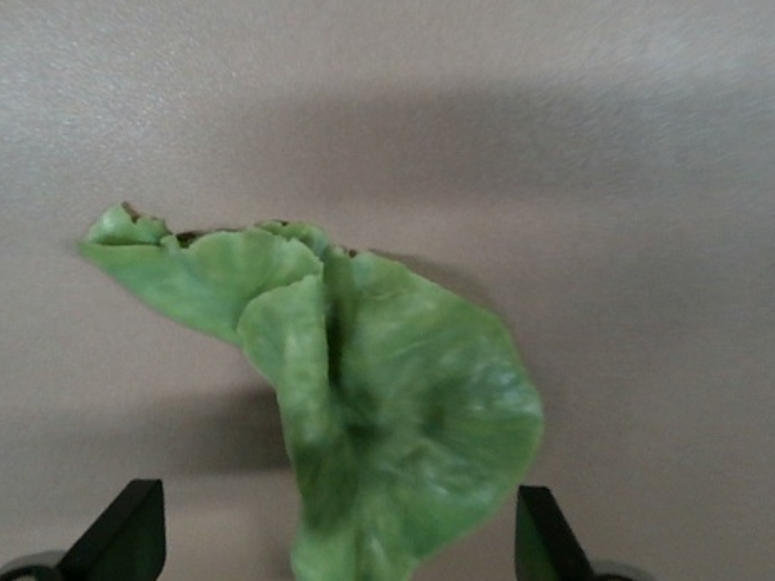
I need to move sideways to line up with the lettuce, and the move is 0.019 m to the right.
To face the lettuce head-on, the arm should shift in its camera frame up.
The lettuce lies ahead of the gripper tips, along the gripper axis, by 0.024 m.
